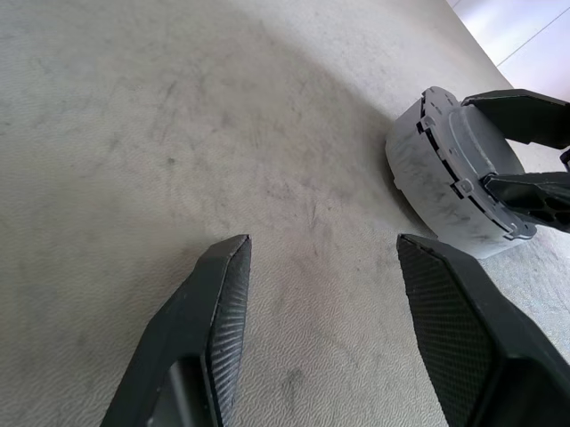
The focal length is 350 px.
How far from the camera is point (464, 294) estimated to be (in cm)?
6.2

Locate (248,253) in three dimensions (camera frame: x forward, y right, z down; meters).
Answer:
(0.093, -0.009, 0.010)

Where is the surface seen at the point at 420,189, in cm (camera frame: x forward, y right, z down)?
(12.7, 5.0, -0.9)

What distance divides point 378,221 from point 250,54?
0.081 m

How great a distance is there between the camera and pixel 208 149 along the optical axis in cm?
10.1

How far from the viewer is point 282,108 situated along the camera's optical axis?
13.0cm

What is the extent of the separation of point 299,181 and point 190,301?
60 millimetres

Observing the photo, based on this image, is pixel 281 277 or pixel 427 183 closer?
pixel 281 277

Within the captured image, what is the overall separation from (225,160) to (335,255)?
4.2cm

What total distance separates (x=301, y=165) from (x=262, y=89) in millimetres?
34

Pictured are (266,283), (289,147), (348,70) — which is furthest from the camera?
(348,70)

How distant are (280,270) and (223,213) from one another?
0.79 inches

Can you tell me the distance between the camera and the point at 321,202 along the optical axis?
0.375 ft

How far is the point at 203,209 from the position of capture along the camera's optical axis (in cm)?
8.5

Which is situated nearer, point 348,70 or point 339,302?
point 339,302

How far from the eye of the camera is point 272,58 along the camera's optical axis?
144 mm

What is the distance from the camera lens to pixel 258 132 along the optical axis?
11.6cm

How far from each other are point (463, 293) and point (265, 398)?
0.139ft

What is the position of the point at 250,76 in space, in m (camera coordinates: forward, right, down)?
(0.129, -0.012, -0.051)

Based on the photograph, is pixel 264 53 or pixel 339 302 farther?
pixel 264 53

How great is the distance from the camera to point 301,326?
0.082 metres

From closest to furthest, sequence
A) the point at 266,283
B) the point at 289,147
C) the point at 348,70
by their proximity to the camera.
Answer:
the point at 266,283, the point at 289,147, the point at 348,70

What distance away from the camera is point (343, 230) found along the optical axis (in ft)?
0.364
